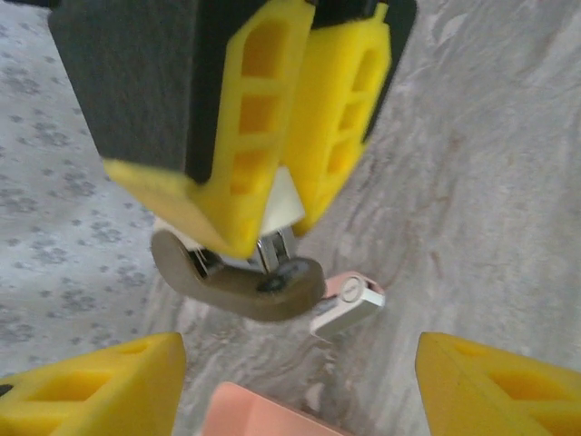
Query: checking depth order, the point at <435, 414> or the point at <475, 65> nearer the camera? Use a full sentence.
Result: Measured from the camera, the closer of the point at <435, 414> and the point at <475, 65> is the point at <435, 414>.
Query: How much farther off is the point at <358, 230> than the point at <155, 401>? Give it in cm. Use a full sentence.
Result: The offset in depth of the point at <358, 230> relative to the point at <155, 401> is 25.5cm.
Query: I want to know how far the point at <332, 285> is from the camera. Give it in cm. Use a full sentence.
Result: The point at <332, 285> sits 29.6cm from the camera.
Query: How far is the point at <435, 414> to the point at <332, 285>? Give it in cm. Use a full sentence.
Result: The distance from the point at <435, 414> to the point at <332, 285> is 21.6cm.
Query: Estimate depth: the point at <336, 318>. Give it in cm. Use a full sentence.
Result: From the viewpoint of this photo, the point at <336, 318> is 27.9cm away.
